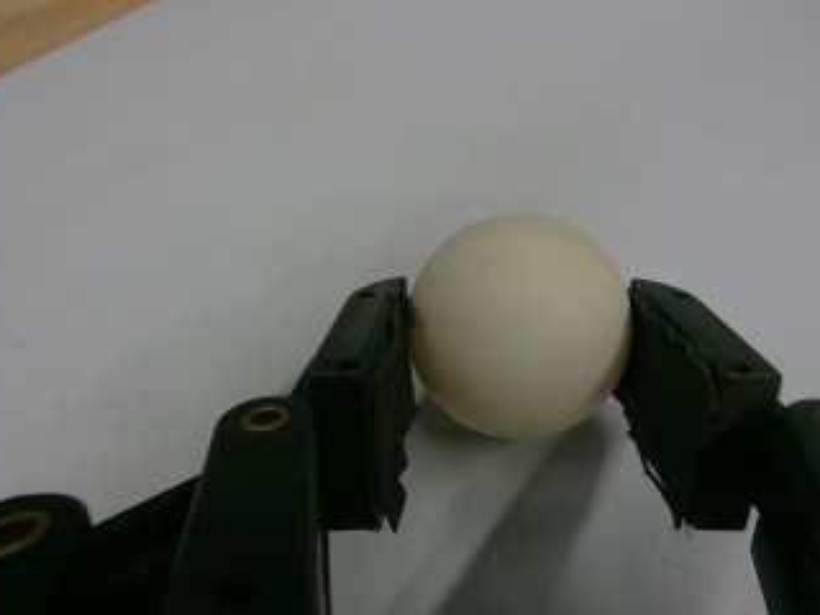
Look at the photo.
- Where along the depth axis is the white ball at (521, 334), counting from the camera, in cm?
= 7.5
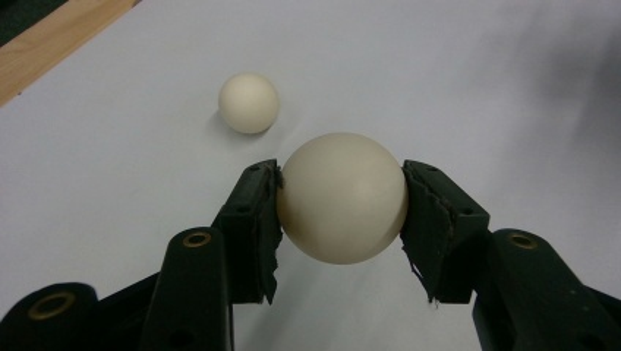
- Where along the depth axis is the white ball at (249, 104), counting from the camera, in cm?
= 19.8
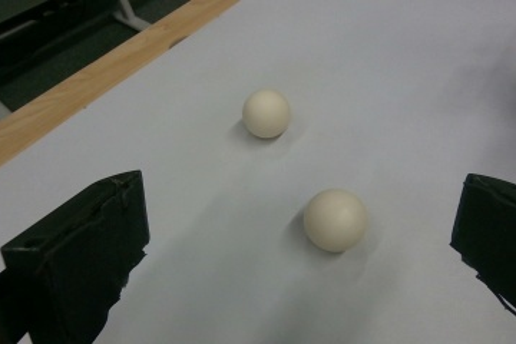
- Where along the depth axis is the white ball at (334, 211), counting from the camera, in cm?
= 18.6
